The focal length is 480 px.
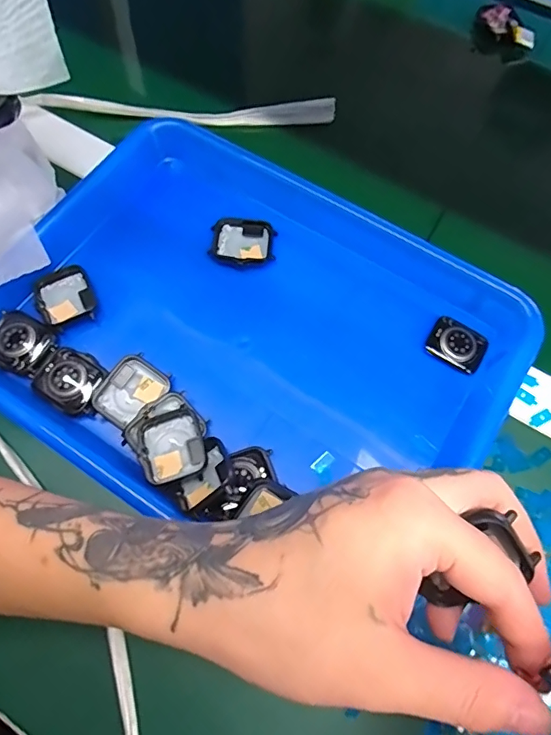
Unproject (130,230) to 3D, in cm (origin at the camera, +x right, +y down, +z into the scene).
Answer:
(-11.2, -10.6, 36.8)

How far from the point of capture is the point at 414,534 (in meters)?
0.150

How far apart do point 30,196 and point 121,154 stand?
0.245 ft

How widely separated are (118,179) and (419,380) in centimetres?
27.0

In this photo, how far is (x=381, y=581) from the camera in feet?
0.486

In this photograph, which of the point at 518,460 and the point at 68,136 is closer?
the point at 518,460

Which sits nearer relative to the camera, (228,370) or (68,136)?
(228,370)

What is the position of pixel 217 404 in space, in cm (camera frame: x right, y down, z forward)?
(-3.9, 2.4, 31.4)

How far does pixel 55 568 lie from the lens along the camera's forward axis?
17.1 cm

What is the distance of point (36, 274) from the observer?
12.93 inches

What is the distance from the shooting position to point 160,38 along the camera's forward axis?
0.778 meters

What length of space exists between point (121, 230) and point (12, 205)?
7.5 cm

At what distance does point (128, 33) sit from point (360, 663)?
966mm

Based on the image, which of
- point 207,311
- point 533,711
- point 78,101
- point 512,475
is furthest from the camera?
point 78,101

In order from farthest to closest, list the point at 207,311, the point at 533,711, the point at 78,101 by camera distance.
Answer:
the point at 78,101 → the point at 207,311 → the point at 533,711

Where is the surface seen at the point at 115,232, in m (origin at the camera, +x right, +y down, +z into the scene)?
(-0.123, -0.104, 0.365)

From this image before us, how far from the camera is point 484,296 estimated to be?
0.323 metres

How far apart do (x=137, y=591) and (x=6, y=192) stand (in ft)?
0.912

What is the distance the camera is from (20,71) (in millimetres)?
235

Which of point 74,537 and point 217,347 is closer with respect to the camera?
point 74,537

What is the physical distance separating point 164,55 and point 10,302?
2.181 feet

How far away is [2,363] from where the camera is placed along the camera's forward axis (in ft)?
1.032

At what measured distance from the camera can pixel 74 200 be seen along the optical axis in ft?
1.138
